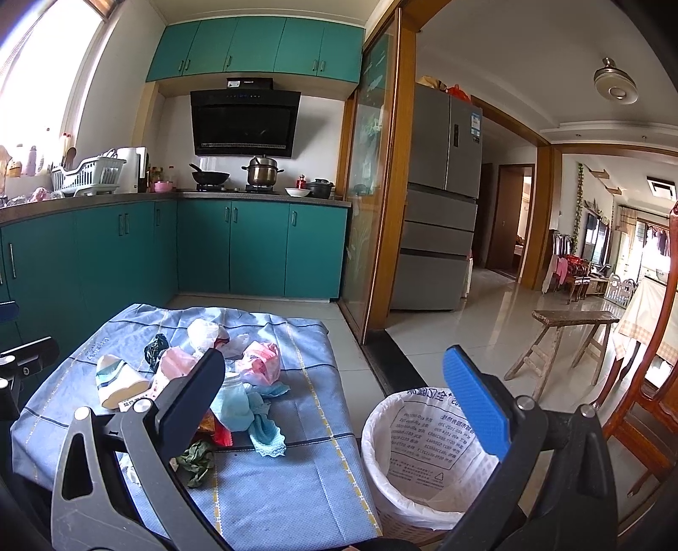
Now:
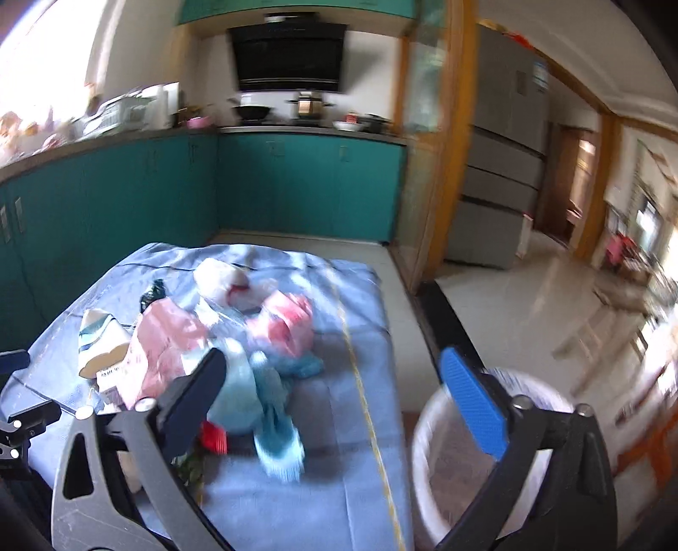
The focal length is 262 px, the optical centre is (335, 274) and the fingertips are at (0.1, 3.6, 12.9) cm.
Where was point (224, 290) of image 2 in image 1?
[212, 342]
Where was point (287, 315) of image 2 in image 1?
[263, 356]
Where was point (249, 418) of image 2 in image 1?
[246, 422]
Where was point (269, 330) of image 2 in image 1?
[252, 366]
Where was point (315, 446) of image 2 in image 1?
[291, 441]
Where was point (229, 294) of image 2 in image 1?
[215, 345]
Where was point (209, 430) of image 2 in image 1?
[219, 431]
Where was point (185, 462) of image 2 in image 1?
[203, 455]
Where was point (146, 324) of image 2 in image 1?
[166, 364]
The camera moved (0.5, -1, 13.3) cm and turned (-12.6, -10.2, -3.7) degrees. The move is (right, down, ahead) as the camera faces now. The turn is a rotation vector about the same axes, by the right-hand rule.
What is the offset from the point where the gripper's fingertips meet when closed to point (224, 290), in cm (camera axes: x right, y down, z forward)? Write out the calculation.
In image 1: (212, 342)
Lens distortion: too large to triangulate
Depth: about 32.3 cm
Right of the camera: about -14.6 cm
Down from the camera: about 2.1 cm
From the fingertips = (right, down, depth) - fingertips = (-14.6, 2.1, 32.3) - (0.1, 3.6, 12.9) = (-14.7, -1.5, 19.4) cm
Would closing now pinch that exact spot? no
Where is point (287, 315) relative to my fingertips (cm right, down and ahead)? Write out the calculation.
In image 1: (263, 356)
Lens distortion: too large to triangulate
Depth: about 26.0 cm
Right of the camera: about -4.9 cm
Down from the camera: about 4.2 cm
From the fingertips = (right, down, depth) - fingertips = (-4.9, 4.2, 26.0) - (0.1, 3.6, 12.9) = (-5.0, 0.6, 13.1) cm
Would closing now pinch that exact spot? no
